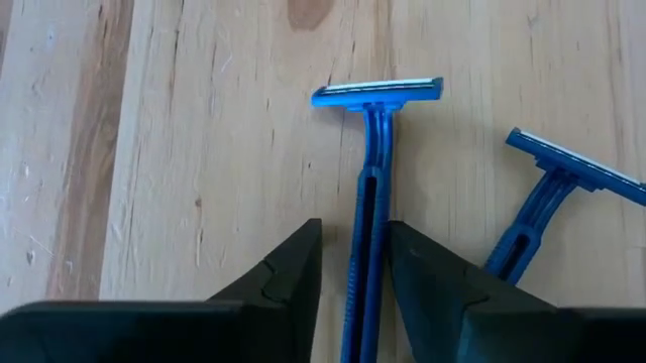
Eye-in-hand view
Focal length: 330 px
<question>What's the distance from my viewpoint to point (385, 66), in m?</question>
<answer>0.117 m</answer>
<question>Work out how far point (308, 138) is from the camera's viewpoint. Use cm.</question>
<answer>11.4 cm</answer>
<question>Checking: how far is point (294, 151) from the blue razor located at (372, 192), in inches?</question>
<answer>1.2 in</answer>
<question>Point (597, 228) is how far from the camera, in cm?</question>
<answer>11.2 cm</answer>
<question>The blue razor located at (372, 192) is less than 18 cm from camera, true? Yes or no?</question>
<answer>yes</answer>
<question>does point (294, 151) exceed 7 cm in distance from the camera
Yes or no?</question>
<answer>yes</answer>
